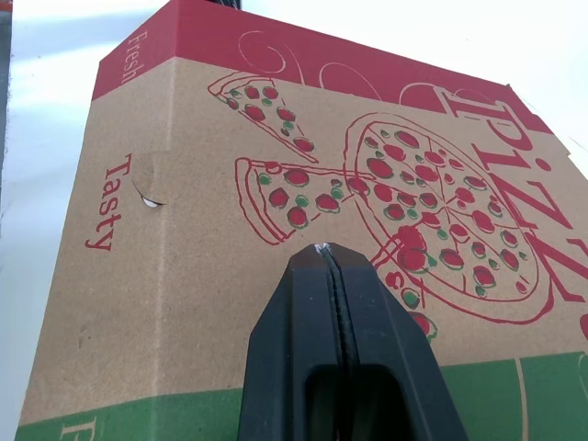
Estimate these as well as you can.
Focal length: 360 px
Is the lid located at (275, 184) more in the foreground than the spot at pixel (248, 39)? yep
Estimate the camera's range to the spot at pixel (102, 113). 14.0cm
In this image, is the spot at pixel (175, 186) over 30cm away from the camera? nope
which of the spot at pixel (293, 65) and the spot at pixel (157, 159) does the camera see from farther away the spot at pixel (293, 65)
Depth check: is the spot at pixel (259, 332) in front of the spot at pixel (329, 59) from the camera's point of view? yep
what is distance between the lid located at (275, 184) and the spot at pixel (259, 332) 5.9cm
